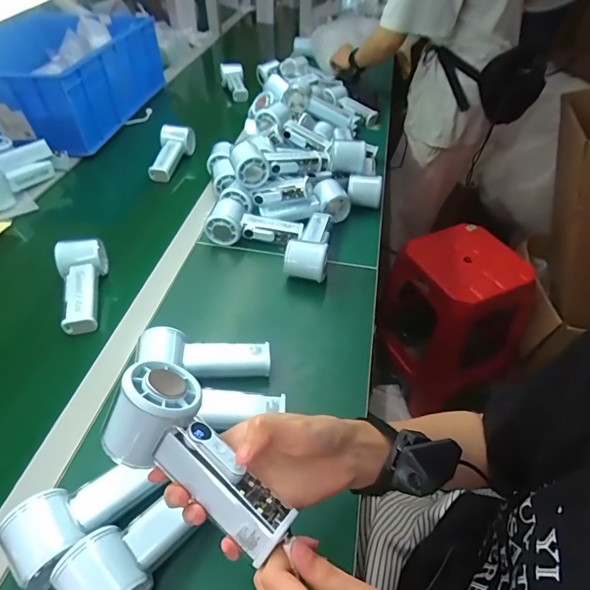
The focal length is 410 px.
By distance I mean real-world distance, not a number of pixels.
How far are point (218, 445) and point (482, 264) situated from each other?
1.003m

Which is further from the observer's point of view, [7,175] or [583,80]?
[583,80]

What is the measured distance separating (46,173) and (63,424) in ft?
1.857

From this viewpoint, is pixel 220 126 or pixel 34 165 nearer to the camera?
pixel 34 165

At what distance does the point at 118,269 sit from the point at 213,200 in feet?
1.478

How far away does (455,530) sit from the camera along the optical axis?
0.467m

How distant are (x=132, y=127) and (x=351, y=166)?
622 millimetres

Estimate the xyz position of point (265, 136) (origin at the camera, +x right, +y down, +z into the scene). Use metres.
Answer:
(-0.057, -0.302, 0.780)

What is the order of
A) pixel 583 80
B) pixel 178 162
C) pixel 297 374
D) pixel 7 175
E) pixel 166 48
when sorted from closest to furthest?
pixel 297 374 → pixel 7 175 → pixel 178 162 → pixel 583 80 → pixel 166 48

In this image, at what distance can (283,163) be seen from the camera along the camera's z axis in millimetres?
709

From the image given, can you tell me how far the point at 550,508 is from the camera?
0.286 meters

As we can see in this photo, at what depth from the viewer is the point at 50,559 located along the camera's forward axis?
0.323 m

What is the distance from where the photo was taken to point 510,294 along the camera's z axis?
1016 mm

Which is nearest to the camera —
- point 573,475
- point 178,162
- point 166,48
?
point 573,475

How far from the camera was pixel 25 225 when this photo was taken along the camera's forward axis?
797mm

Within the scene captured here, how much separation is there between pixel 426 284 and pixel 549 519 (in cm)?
82.4

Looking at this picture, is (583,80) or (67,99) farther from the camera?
(583,80)

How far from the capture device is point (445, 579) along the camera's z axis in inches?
17.38

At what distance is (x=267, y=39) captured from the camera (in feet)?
6.745

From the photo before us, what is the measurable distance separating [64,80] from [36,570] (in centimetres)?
84.3

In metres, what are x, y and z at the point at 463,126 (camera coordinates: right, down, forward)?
(0.429, -0.429, 1.043)

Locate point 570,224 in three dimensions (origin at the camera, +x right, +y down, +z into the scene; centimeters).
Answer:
(86.8, -22.2, 128.9)

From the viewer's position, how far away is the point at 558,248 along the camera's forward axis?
4.469ft
